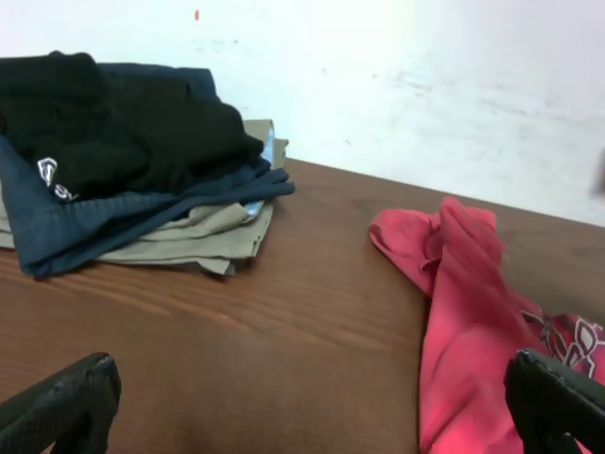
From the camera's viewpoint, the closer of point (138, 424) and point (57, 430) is point (57, 430).
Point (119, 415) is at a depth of 24.5 cm.
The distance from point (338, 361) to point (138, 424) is 14.1 cm.
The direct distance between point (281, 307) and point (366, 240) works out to 15.4 cm.
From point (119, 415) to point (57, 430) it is 19.7 cm.
